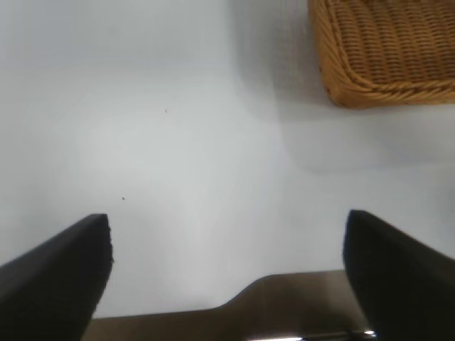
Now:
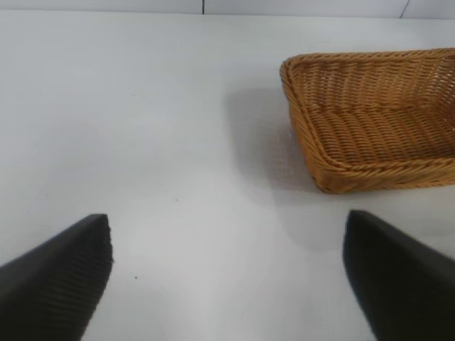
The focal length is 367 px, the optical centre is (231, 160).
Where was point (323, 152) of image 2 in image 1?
[346, 65]
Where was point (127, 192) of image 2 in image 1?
[109, 99]
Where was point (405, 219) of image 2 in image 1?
[424, 140]
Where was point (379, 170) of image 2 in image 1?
[412, 92]
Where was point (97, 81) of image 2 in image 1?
out of view
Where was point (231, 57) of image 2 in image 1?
out of view
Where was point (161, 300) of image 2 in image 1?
[152, 223]
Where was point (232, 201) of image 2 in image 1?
[231, 113]
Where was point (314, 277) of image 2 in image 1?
[316, 202]
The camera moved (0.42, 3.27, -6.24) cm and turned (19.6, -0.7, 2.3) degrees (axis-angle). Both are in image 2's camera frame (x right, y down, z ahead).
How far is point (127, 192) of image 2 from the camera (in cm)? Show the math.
In image 1: (109, 99)
Lens distortion: small
With the camera's turn undone = (109, 99) rotated by (-19.6, 0.7, -2.3) degrees = (114, 231)
Shift in y = 231 - 192 = 39 px
Pixels from centre = 231 - 160 = 71 px
Depth = (focal length × move down - pixels from centre × move ahead) / shift = (367 × 3.27 - 71 × (-6.24)) / 39 = (1200.09 - (-443.04)) / 39 = 1643.13 / 39 = 42.1 cm
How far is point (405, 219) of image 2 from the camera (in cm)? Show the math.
In image 1: (424, 140)
Lens distortion: small
With the camera's turn undone = (424, 140) rotated by (-19.6, 0.7, -2.3) degrees = (439, 260)
Shift in y = 260 - 219 = 41 px
Pixels from centre = 260 - 160 = 100 px
Depth = (focal length × move down - pixels from centre × move ahead) / shift = (367 × 3.27 - 100 × (-6.24)) / 41 = (1200.09 - (-624)) / 41 = 1824.09 / 41 = 44.5 cm
